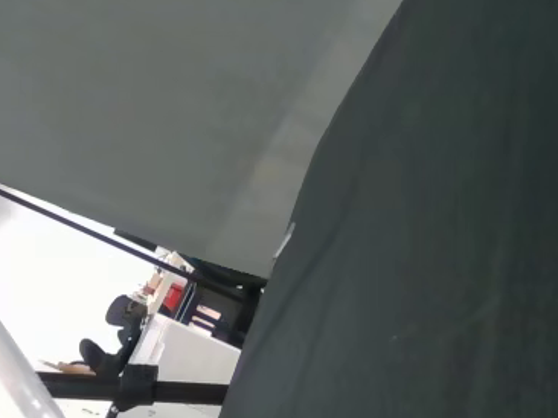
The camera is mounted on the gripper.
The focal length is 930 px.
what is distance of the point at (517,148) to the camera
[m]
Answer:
0.346 m.
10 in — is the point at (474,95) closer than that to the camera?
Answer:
No.
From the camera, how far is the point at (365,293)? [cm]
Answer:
47.2 cm.
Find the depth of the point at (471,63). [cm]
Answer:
48.2 cm.
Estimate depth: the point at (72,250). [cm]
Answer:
476.6 cm.
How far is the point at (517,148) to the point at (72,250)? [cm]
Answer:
457.0 cm.
